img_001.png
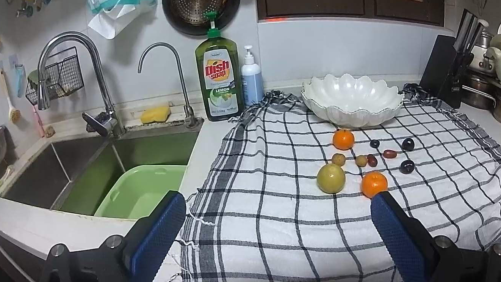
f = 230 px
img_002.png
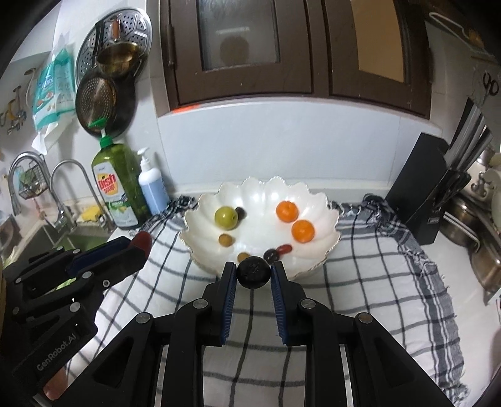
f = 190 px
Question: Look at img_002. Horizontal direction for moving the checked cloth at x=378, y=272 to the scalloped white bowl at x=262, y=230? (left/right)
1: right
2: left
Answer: 2

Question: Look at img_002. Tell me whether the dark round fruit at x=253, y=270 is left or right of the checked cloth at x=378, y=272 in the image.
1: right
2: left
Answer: 2

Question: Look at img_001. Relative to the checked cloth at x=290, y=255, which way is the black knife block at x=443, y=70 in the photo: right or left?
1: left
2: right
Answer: 2

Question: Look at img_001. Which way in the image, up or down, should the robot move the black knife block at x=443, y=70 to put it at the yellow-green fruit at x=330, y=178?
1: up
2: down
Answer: 2

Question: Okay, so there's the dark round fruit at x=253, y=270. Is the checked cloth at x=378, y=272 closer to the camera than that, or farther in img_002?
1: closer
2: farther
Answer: 2

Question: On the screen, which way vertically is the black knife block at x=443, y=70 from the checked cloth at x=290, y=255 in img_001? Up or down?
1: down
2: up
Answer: 2

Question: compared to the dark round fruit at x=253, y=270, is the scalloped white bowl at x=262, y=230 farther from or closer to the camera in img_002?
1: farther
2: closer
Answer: 1

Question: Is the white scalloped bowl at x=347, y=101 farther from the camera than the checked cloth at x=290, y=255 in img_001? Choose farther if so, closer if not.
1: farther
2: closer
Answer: 1

